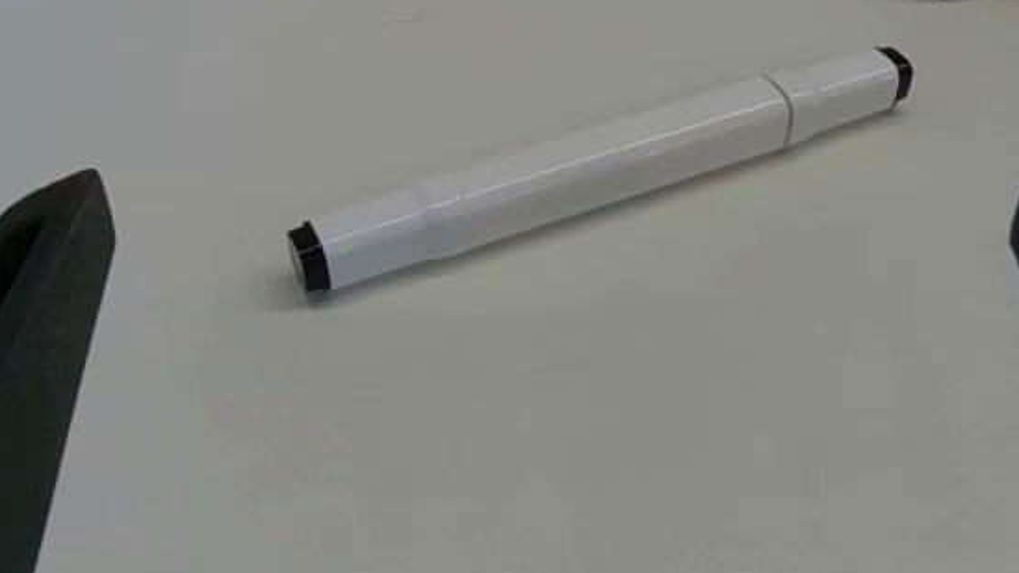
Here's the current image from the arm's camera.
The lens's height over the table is 180 millimetres.
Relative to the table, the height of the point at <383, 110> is 0 millimetres.
